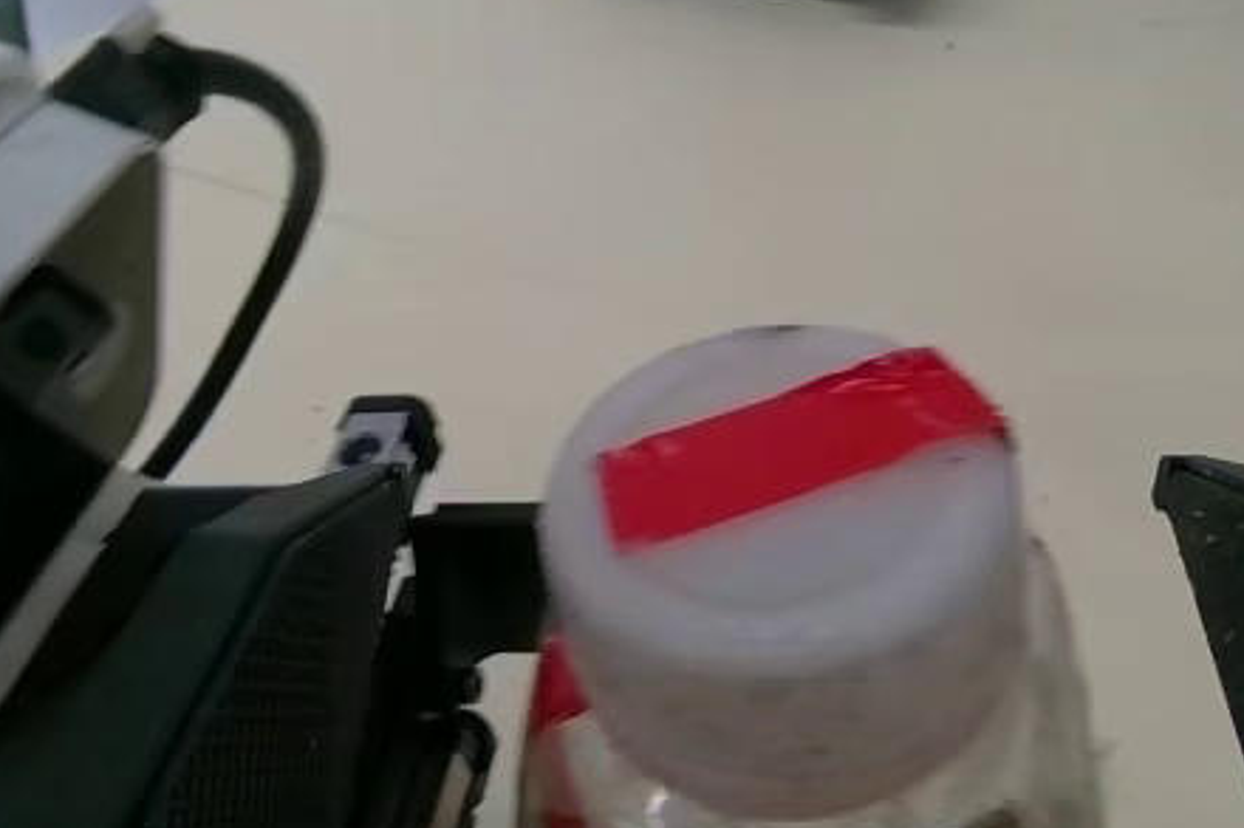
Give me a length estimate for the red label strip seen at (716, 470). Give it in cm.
I'd guess 3.6 cm.

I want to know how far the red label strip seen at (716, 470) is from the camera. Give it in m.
0.100 m, roughly.

